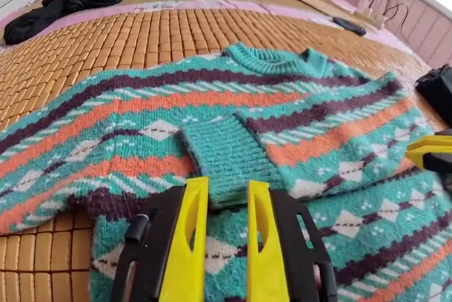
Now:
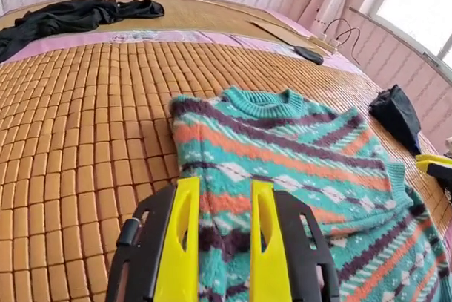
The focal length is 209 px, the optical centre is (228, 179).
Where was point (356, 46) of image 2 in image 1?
[405, 24]
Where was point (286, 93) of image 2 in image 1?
[307, 52]
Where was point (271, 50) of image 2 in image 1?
[304, 18]
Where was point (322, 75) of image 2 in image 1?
[362, 45]
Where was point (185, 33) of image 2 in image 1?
[208, 2]
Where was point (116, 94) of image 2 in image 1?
[116, 55]
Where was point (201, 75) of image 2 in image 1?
[212, 35]
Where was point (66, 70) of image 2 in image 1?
[79, 39]
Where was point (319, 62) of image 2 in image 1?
[360, 33]
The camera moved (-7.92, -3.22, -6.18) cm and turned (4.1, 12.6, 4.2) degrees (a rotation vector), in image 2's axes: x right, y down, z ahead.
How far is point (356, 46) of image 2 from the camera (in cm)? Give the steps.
In image 1: (405, 24)
Lens distortion: too large to triangulate
Depth: about 144.1 cm
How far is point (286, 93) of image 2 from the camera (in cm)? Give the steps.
In image 1: (307, 52)
Lens distortion: too large to triangulate
Depth: about 45.2 cm
